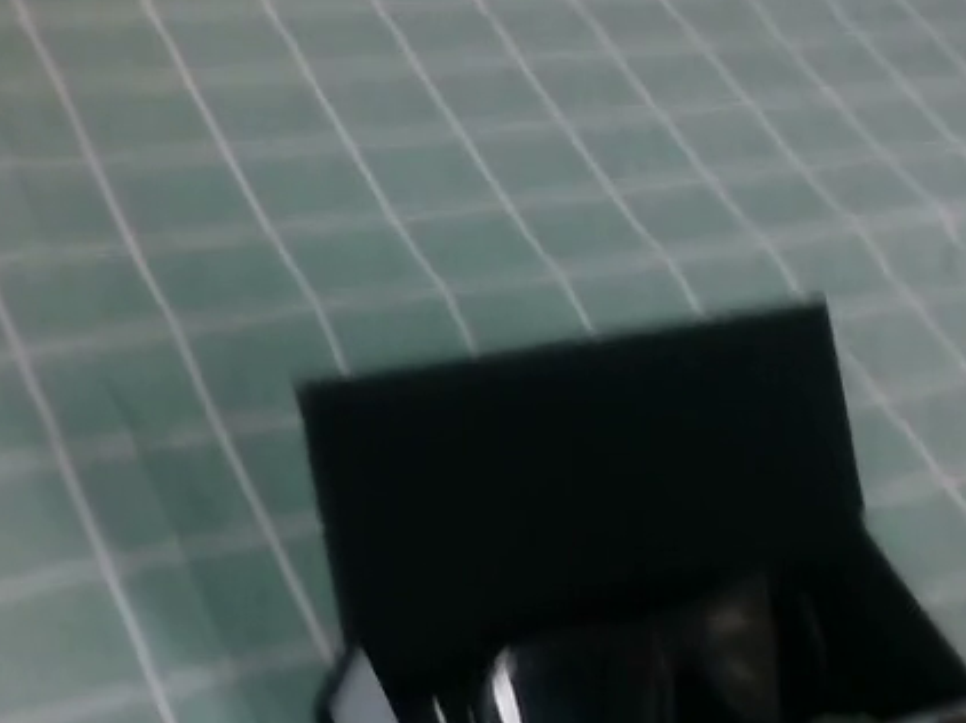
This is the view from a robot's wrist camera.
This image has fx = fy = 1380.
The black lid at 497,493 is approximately 6.6 centimetres in width.
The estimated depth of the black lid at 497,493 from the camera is 33.1 centimetres.
